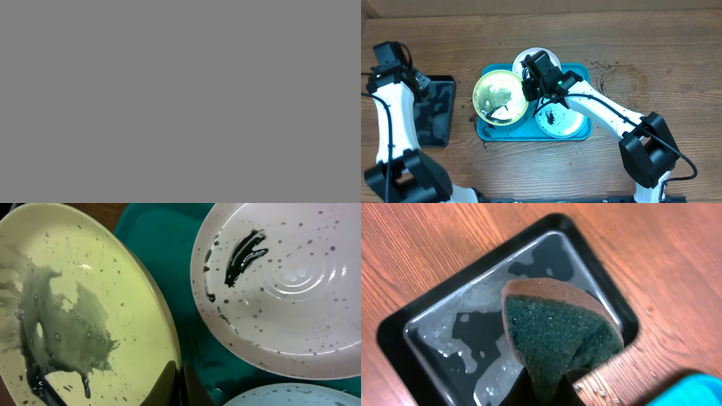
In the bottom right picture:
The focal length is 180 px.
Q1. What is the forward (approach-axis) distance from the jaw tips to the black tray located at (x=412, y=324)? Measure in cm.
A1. 13.7 cm.

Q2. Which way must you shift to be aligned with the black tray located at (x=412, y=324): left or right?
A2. Left.

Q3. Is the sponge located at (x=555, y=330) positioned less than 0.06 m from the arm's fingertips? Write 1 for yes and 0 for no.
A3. 1

